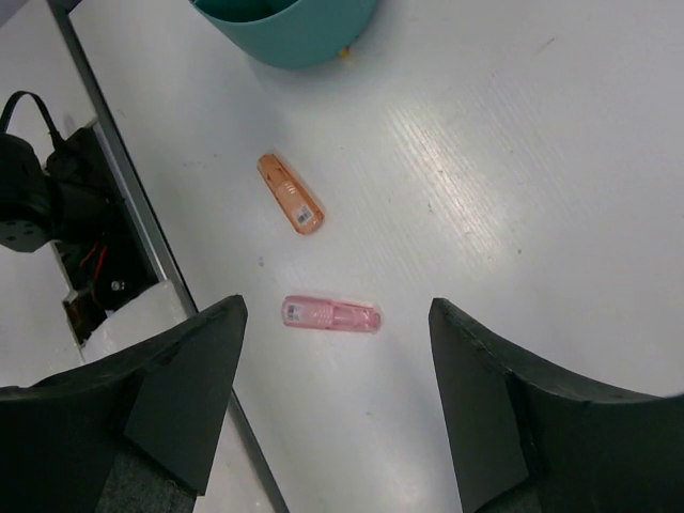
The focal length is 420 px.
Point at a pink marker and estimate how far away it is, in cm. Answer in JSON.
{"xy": [329, 314], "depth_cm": 35.3}
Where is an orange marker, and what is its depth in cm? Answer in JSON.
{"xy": [290, 192], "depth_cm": 37.1}
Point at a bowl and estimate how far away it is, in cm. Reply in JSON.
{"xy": [290, 32], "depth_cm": 31.1}
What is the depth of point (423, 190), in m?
0.34
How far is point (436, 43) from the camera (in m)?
0.35
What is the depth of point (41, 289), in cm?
48.1
